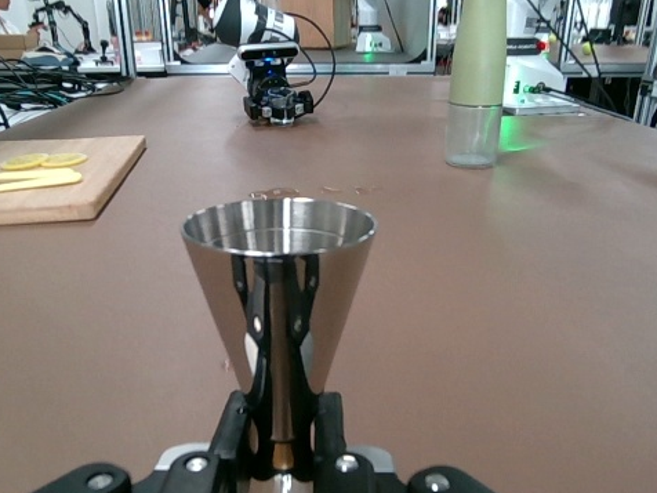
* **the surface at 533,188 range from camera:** 63.6 cm
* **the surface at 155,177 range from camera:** 67.8 cm
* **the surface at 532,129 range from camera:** 96.1 cm
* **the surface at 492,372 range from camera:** 31.2 cm
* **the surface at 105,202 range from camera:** 58.3 cm
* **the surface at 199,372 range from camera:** 31.0 cm
